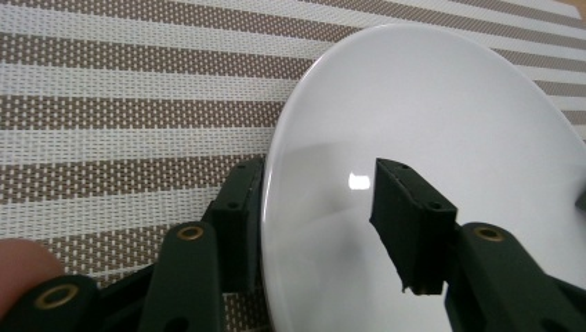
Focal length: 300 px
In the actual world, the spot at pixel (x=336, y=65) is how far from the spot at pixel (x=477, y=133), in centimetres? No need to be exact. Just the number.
9
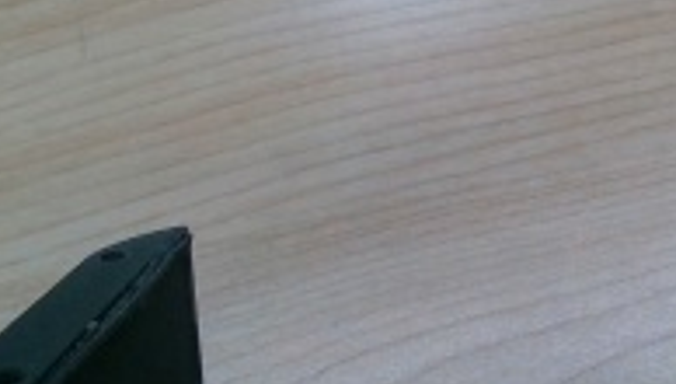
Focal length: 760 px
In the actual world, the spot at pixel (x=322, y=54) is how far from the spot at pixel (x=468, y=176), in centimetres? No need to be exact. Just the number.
4
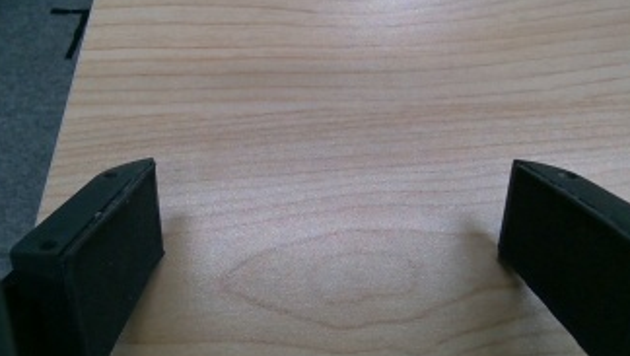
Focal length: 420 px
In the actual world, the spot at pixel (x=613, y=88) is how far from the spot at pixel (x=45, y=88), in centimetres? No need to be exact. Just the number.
112
